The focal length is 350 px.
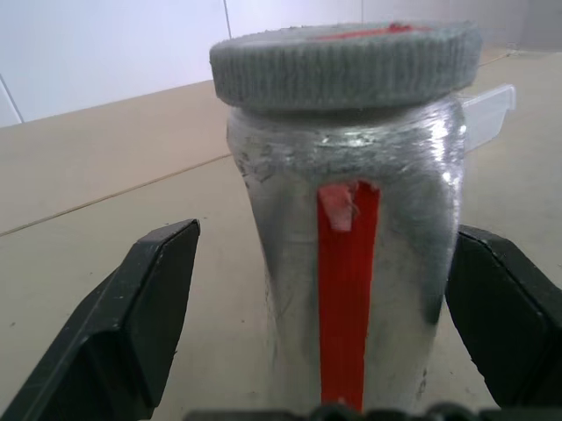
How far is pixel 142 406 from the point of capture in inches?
2.65

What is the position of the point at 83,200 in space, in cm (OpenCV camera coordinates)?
(-13.7, -0.8, 23.9)

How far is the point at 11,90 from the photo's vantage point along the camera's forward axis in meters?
0.482

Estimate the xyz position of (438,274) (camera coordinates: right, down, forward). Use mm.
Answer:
(31, 12, 67)

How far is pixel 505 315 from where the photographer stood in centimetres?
6.8

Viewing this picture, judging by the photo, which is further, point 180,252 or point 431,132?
point 180,252

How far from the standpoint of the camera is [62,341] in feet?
0.188

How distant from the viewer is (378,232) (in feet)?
0.200

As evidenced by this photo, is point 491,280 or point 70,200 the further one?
point 70,200

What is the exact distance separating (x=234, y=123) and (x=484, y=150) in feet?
0.815

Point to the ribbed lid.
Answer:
(347, 65)

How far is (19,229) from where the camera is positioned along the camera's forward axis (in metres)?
0.213

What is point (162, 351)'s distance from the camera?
70mm

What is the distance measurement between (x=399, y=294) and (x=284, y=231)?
0.026 m

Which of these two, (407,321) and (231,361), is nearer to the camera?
(407,321)

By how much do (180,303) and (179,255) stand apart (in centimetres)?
1.1

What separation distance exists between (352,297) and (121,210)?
7.69 inches

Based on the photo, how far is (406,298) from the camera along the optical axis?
0.068 meters
